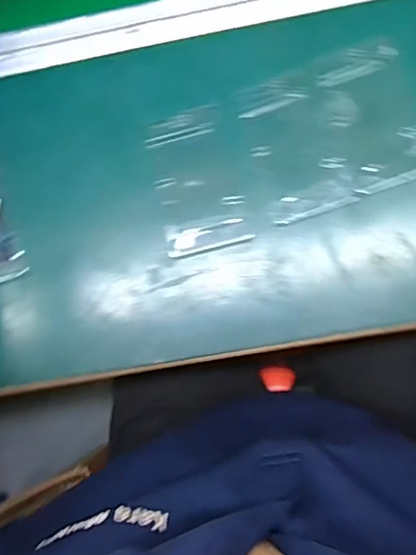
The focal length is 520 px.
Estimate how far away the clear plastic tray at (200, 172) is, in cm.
47.1
